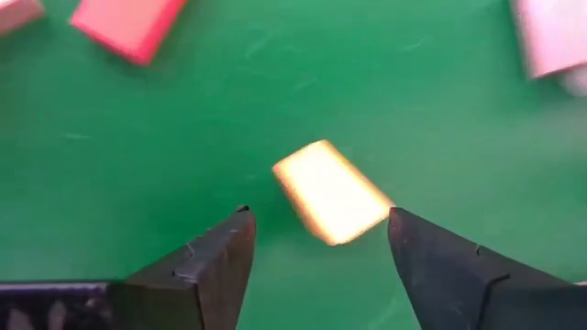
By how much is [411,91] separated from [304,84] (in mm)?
79

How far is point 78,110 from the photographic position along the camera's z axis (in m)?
0.162

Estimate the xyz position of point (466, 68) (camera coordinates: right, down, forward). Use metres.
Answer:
(0.129, -0.075, 0.223)

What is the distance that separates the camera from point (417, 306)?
8.6 cm

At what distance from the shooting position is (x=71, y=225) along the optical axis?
0.160 m

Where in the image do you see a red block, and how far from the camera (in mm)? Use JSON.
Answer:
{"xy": [128, 26], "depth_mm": 152}

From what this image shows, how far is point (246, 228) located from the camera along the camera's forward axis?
3.55 inches

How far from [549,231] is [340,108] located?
201mm

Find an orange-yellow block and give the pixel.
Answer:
(331, 192)

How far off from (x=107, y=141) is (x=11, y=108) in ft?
0.159

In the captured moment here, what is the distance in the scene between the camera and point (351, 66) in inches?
7.91

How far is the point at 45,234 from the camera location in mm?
157

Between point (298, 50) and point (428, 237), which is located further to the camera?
point (298, 50)

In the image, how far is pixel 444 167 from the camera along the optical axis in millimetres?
215

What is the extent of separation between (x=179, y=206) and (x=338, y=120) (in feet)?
0.372

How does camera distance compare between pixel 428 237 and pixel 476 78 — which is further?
pixel 476 78

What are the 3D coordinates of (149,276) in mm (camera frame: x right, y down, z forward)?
(-29, 22, 59)

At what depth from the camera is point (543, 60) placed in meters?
0.201

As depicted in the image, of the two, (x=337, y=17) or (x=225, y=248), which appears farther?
(x=337, y=17)
